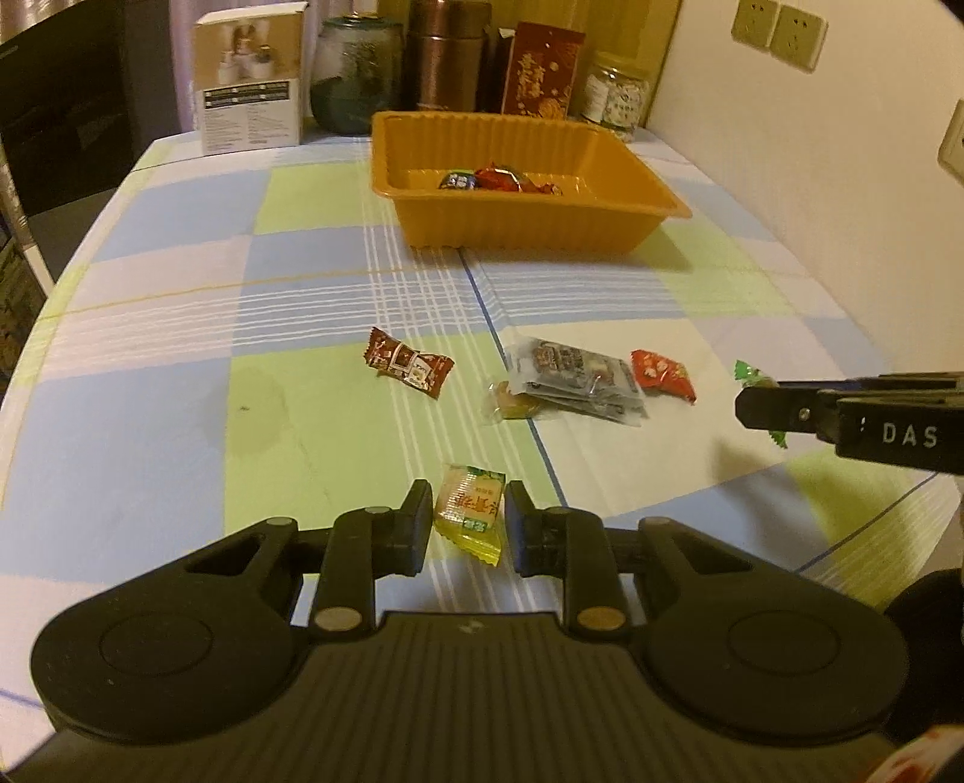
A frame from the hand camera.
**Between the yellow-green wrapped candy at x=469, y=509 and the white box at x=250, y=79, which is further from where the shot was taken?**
The white box.

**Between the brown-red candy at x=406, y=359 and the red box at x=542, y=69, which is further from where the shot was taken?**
The red box.

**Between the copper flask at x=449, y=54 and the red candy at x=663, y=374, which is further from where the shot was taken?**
The copper flask.

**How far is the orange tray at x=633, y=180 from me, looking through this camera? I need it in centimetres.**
40.7 centimetres.

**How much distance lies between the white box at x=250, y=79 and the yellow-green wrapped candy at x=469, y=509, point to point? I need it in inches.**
20.8 inches.

